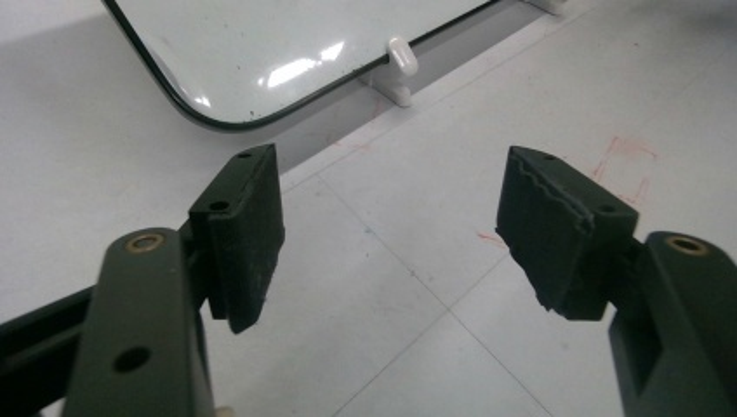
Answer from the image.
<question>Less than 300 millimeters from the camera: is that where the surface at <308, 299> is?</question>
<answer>yes</answer>
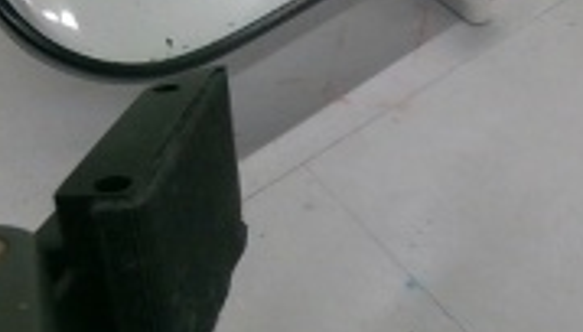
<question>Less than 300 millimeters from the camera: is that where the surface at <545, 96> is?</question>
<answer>yes</answer>
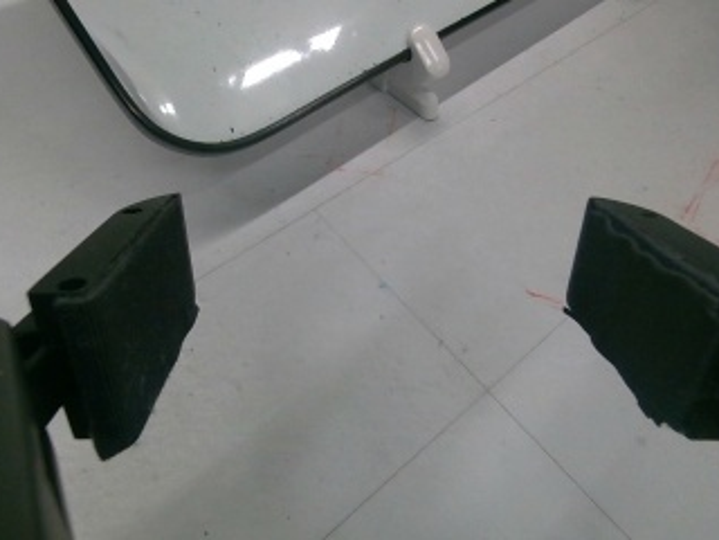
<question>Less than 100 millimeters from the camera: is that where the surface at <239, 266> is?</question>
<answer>no</answer>
